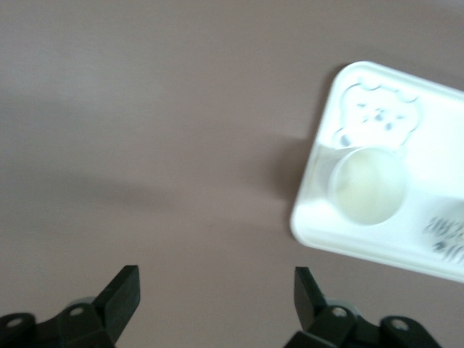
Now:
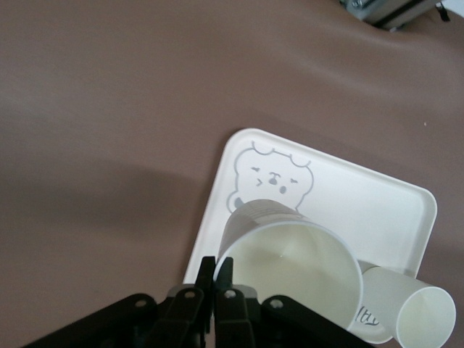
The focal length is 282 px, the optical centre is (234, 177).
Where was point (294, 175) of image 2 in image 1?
[401, 111]
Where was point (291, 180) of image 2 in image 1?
[398, 116]
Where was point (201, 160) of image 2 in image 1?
[307, 98]
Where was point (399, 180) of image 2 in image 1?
out of view
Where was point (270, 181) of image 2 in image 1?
[375, 118]
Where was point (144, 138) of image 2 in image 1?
[253, 77]
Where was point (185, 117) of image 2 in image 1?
[291, 54]
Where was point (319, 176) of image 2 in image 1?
[427, 112]
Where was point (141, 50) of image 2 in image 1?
out of view
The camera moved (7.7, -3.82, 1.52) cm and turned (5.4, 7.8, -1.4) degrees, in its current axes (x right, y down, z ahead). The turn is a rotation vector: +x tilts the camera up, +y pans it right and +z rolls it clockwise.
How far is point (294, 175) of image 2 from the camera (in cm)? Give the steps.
Same point in image 1: (401, 111)
Lens distortion: small
Without the rotation = (401, 111) rotated by (-5.4, -7.8, 1.4) degrees = (352, 145)
Parallax in x = 352 - 294 = 58 px
Pixels from centre = 352 - 234 = 118 px
Depth = (focal length · move right - pixels from centre · move ahead) / parallax = (282 · 7.7 - 118 · 1.52) / 58 = (2171.4 - 179.36) / 58 = 1992.04 / 58 = 34.3 cm
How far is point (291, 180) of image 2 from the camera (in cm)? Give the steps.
Same point in image 1: (398, 116)
Lens distortion: small
Without the rotation = (398, 116) rotated by (-5.4, -7.8, 1.4) degrees = (349, 150)
Parallax in x = 349 - 291 = 58 px
Pixels from centre = 349 - 234 = 115 px
Depth = (focal length · move right - pixels from centre · move ahead) / parallax = (282 · 7.7 - 115 · 1.52) / 58 = (2171.4 - 174.8) / 58 = 1996.6 / 58 = 34.4 cm
